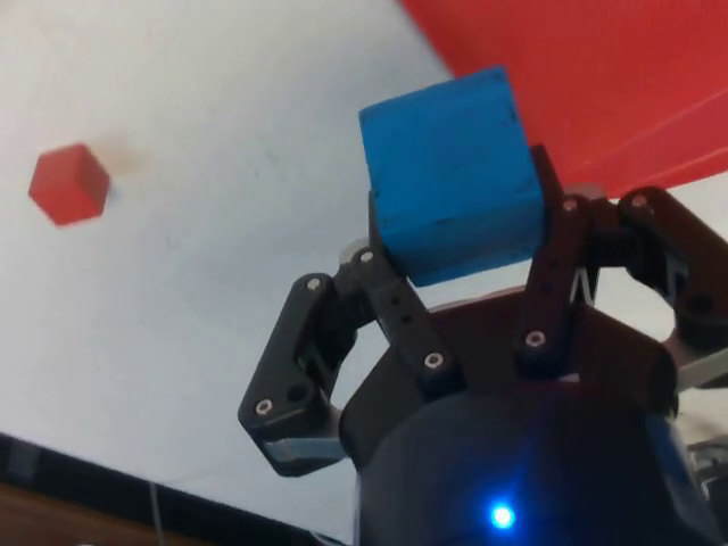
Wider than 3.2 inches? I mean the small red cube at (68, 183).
No
